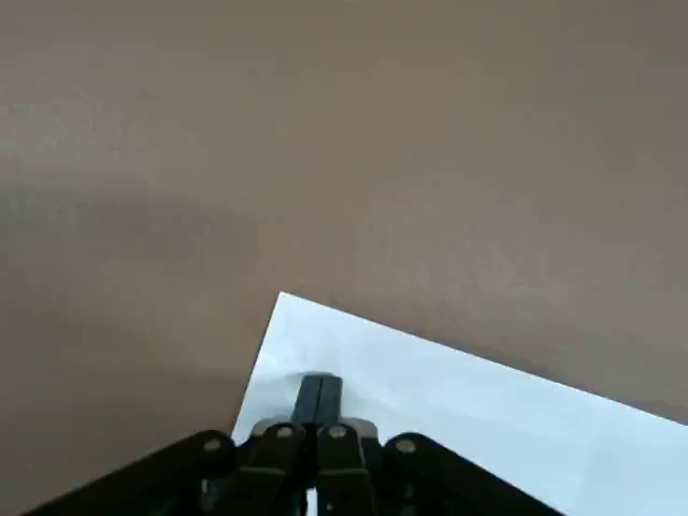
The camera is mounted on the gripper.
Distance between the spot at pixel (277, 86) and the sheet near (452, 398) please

From the spot at pixel (277, 86) to the sheet near (452, 398) it is 13.5 centimeters.

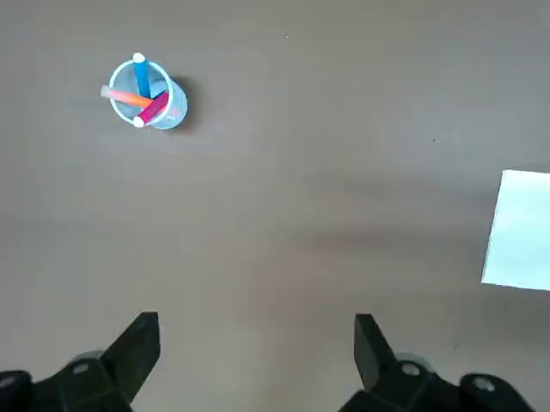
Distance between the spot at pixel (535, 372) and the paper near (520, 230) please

From the spot at pixel (535, 372) to the paper near (520, 230) it is 29.2 centimeters.

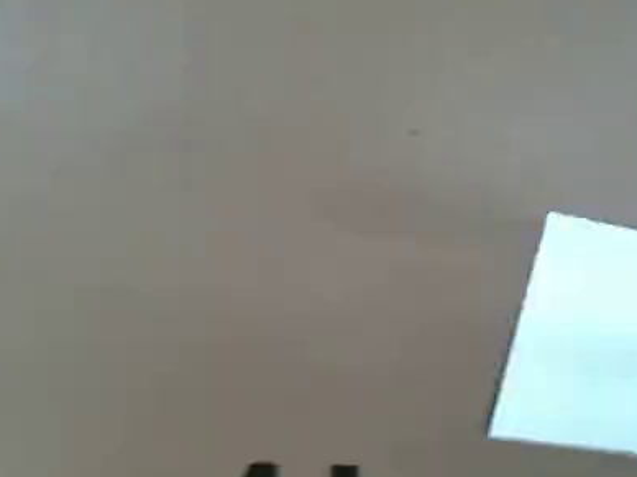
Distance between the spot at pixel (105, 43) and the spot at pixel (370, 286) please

From the spot at pixel (105, 43) to the spot at pixel (370, 286) it is 28.0 centimeters.

